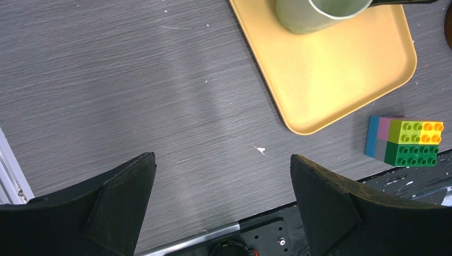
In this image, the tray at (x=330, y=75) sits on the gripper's right.
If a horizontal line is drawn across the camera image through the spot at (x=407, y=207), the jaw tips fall above it.
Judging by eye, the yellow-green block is 305 mm from the camera.
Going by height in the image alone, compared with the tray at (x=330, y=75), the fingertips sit lower.
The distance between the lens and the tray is 337 mm.
